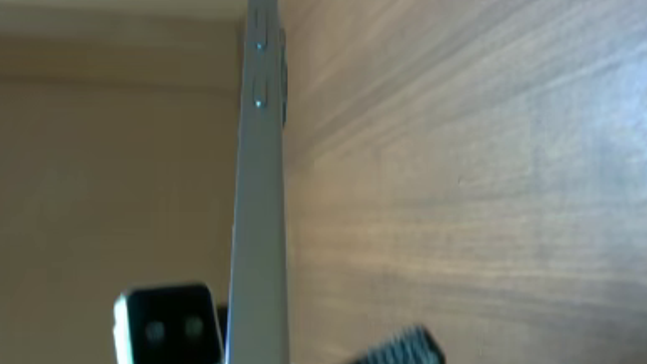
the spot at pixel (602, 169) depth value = 254 millimetres
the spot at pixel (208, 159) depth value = 830 millimetres
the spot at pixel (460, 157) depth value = 347 millimetres
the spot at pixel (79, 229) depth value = 755 millimetres
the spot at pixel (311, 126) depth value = 581 millimetres
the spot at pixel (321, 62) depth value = 552 millimetres
